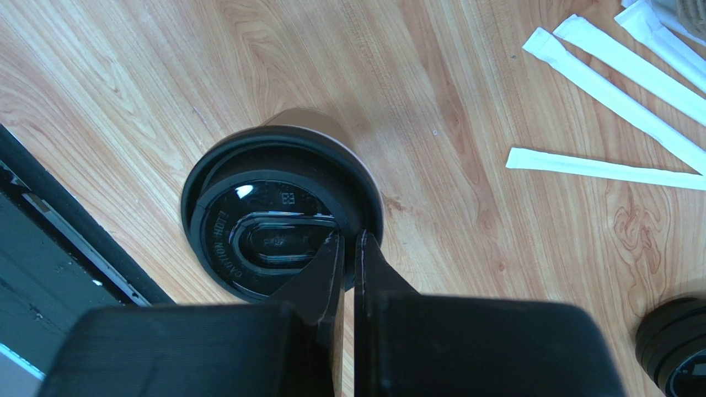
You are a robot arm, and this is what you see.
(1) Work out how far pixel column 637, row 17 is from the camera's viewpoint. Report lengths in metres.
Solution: 0.207 m
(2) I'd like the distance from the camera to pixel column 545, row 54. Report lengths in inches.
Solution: 8.5 in
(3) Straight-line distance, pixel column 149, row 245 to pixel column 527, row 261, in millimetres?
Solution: 303 mm
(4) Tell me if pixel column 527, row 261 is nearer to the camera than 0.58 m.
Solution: yes
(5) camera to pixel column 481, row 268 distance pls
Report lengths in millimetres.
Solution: 294 mm
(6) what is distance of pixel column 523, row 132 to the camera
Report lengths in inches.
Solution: 9.5 in
